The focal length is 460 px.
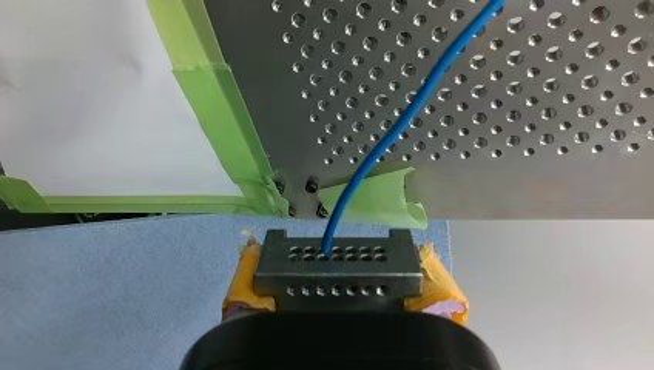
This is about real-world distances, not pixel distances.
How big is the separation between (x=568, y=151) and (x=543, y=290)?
0.177 meters

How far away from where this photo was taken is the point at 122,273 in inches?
20.13

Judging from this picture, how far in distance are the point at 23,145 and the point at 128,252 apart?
14.2 cm

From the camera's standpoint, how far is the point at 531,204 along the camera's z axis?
13.69 inches

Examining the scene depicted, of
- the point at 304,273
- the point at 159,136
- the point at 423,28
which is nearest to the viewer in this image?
the point at 304,273

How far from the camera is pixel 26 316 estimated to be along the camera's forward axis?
57.0 centimetres

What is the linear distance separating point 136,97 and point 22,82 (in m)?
0.104

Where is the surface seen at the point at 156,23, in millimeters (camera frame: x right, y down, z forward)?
(-112, -113, 302)

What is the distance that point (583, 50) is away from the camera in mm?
257

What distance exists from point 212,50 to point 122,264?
11.71 inches

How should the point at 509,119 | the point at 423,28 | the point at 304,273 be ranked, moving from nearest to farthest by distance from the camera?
the point at 304,273 → the point at 423,28 → the point at 509,119

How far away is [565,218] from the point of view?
350mm

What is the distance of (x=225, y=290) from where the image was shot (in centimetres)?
50.0

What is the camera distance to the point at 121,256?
19.62 inches

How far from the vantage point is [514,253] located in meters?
0.409

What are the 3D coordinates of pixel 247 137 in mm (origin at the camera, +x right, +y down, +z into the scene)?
(-63, -47, 361)

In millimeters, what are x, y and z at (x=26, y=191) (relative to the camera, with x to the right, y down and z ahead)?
(-320, -6, 494)

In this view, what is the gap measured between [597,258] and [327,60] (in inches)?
10.85

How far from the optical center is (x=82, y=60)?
0.342 m

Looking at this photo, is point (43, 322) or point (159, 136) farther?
point (43, 322)

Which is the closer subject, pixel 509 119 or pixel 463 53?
pixel 463 53

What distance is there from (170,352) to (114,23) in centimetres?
40.3

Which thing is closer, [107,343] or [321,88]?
[321,88]
